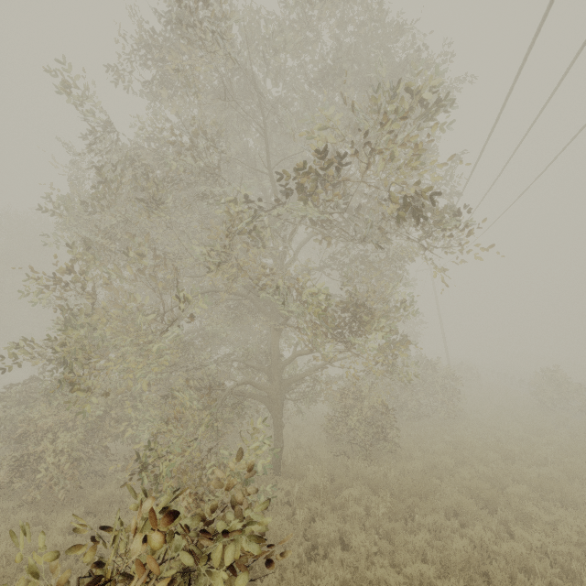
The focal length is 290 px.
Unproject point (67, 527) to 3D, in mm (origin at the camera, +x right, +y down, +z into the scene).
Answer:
(-5410, 5630, 7023)

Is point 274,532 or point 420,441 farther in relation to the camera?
point 420,441

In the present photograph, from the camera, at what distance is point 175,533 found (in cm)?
260

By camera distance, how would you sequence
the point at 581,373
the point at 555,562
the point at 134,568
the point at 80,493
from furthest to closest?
1. the point at 581,373
2. the point at 80,493
3. the point at 555,562
4. the point at 134,568

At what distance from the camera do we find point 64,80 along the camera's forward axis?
5.77 meters

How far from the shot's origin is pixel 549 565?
6.42 m

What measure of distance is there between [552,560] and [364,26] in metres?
13.9

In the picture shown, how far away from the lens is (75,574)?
6117 millimetres

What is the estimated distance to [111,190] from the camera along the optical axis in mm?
7188

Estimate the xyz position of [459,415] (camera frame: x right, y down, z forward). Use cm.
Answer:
(976, 718, 1720)

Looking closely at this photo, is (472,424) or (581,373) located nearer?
(472,424)

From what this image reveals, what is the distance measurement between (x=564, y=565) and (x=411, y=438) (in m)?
6.76

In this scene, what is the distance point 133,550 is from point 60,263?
107 ft

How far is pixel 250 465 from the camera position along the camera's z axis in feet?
11.0

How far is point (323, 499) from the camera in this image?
7.93 m

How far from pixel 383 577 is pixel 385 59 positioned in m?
12.4

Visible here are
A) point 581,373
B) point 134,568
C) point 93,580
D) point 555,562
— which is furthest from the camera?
point 581,373

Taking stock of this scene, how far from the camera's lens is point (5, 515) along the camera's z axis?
747 cm

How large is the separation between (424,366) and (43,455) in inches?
670

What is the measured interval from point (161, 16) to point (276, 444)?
11375 mm

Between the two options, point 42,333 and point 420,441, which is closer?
point 420,441
